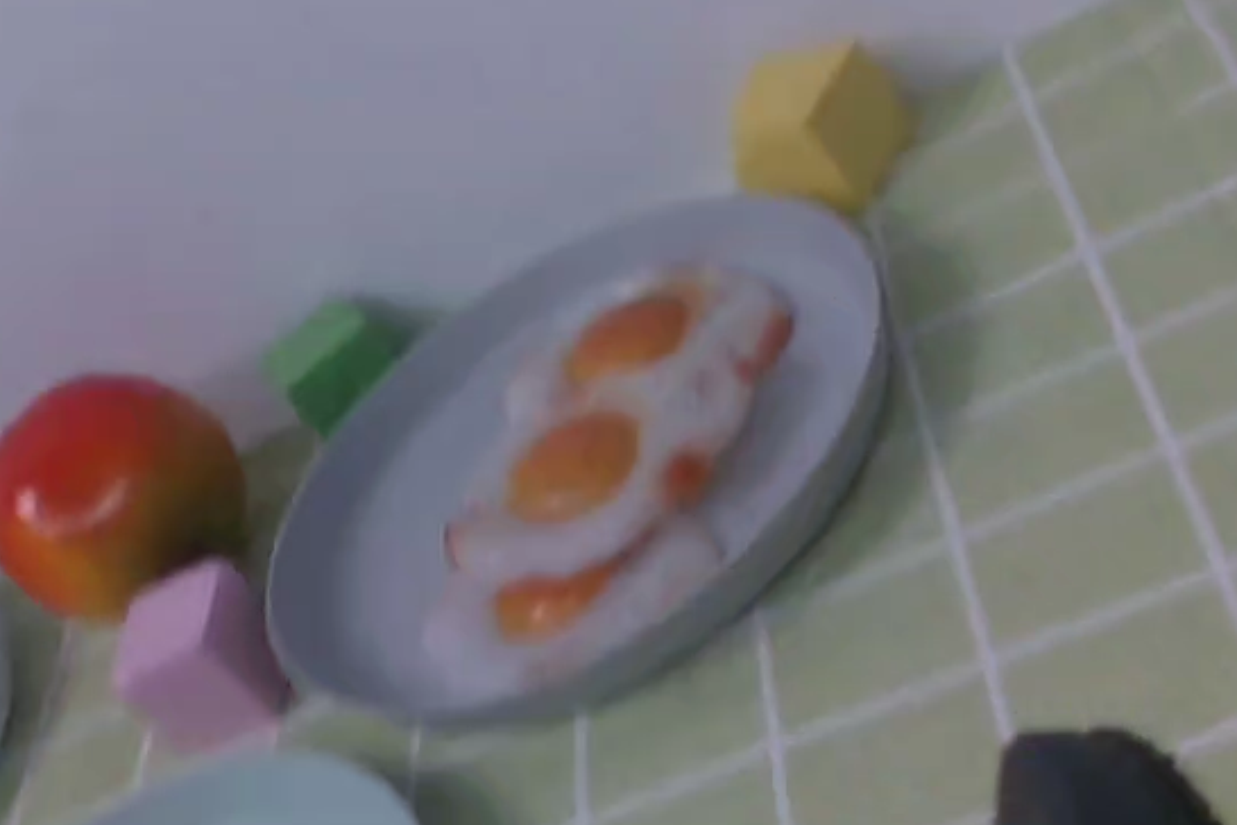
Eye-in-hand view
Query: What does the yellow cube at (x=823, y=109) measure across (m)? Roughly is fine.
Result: 0.05m
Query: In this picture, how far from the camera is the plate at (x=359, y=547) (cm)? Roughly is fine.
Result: 58cm
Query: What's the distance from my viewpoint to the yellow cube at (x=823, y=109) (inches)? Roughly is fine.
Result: 22in
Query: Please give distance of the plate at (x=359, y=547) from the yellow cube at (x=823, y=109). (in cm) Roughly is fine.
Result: 18cm
